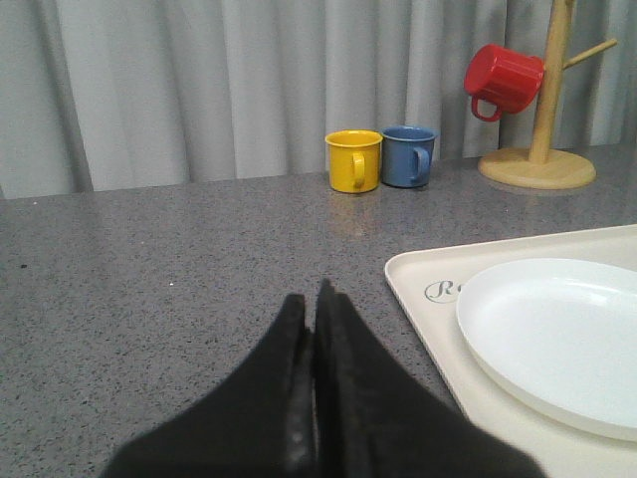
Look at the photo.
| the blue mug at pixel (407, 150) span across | 65 mm |
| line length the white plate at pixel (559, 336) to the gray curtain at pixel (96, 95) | 596 mm |
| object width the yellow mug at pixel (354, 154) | 66 mm |
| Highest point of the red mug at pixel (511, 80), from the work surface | 169 mm |
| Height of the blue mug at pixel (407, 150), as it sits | 70 mm |
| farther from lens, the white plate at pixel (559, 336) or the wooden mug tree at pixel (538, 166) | the wooden mug tree |
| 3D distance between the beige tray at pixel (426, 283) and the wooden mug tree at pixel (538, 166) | 352 mm |
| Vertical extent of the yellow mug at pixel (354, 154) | 68 mm |
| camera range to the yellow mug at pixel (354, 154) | 621 mm |
